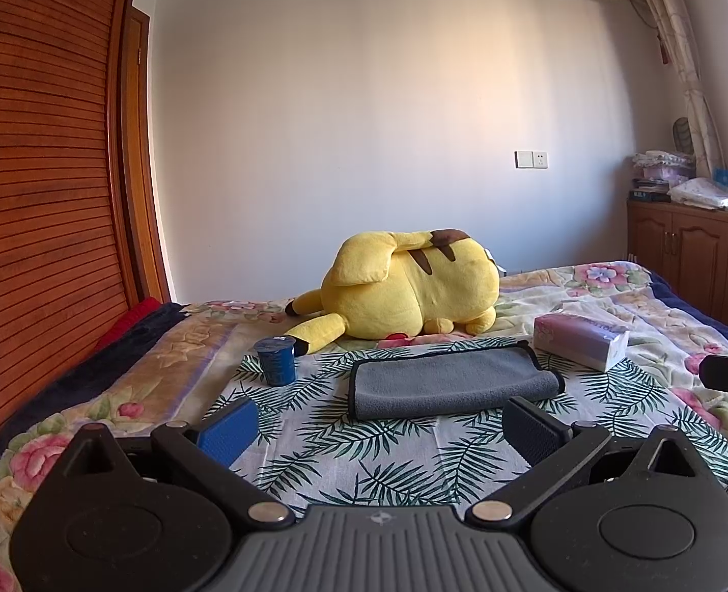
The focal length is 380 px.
> Compute the depth of the spot at pixel (536, 444) in camera coordinates. Use centimeters.
10 centimetres
> how much further is the spot at pixel (71, 241) than the spot at pixel (406, 494) from the cam
Use centimeters.
29 centimetres
> Give me the depth of the spot at pixel (452, 192). Use centimeters.
166 centimetres
> What is the depth value of the spot at pixel (645, 83) in centimeters?
140 centimetres
> Give the depth of the spot at pixel (365, 79) relative to the camera. Use centimeters.
154 centimetres
> distance the spot at pixel (645, 83) and the spot at pixel (71, 241)
Use centimeters.
251 centimetres
